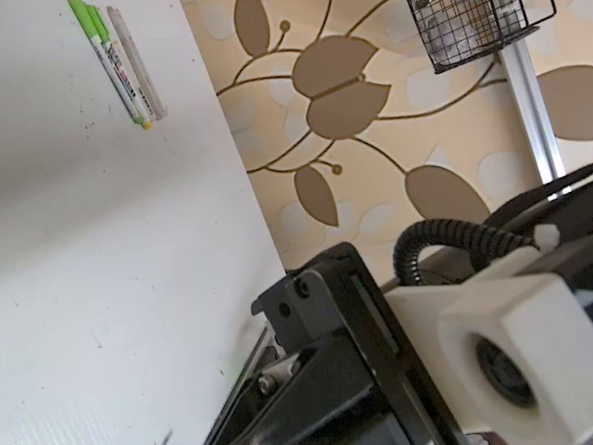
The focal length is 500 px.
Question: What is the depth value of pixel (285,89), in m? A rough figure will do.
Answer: 0.81

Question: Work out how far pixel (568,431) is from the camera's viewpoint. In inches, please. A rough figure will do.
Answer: 5

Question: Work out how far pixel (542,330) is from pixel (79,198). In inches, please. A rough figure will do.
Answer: 16

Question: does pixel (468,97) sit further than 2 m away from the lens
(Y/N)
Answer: N

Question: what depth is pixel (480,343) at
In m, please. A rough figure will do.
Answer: 0.14

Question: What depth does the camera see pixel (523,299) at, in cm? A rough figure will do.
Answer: 13

